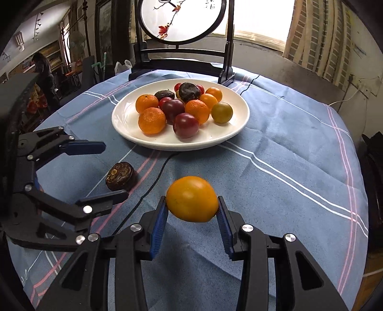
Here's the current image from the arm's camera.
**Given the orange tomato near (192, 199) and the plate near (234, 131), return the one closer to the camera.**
The orange tomato

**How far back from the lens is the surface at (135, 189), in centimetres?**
17.6 cm

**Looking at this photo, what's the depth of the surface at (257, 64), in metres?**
0.788 m

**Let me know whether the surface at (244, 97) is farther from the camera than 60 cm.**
No

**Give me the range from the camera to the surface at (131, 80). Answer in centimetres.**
45.5 cm

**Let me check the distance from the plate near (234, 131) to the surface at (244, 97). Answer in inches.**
8.7 in

